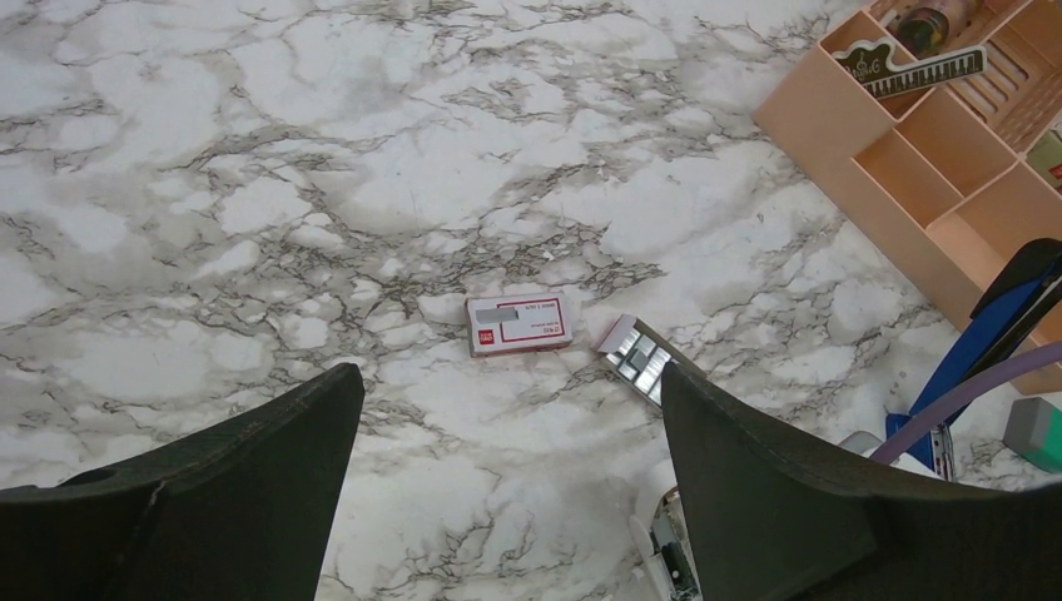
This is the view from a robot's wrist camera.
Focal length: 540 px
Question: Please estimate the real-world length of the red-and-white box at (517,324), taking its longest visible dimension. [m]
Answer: 0.066 meters

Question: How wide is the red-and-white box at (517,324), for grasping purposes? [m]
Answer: 0.037 meters

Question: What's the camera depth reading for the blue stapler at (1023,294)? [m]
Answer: 0.335 meters

